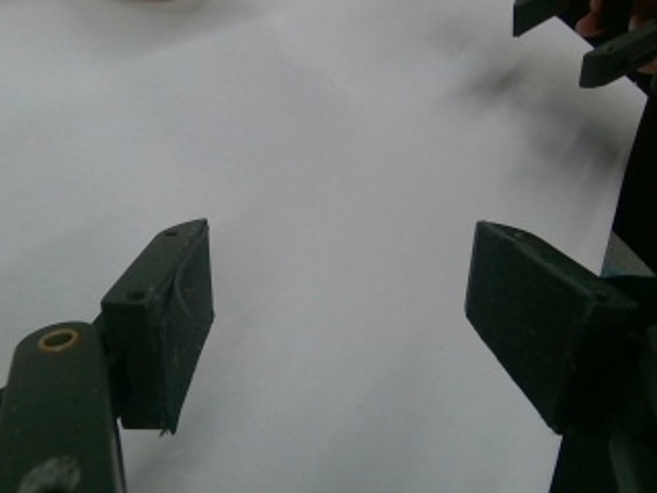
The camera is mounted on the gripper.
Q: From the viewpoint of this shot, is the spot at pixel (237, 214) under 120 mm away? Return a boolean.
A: False
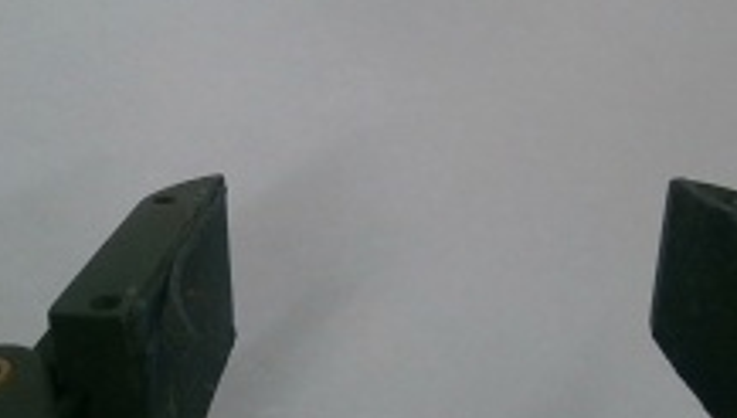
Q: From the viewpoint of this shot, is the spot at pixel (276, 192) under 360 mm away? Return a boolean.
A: True
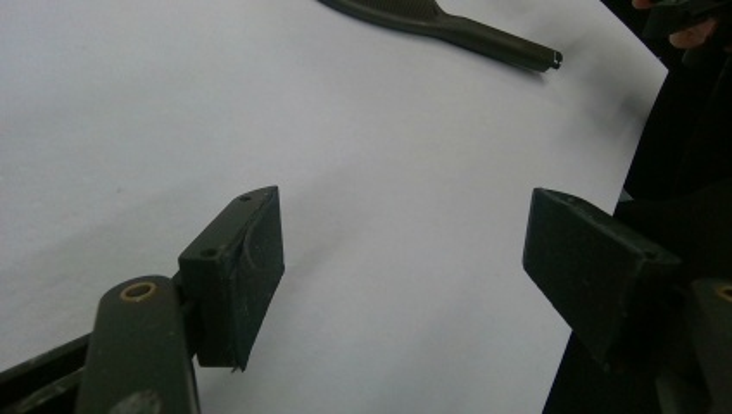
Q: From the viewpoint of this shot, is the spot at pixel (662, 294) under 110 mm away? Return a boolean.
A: True
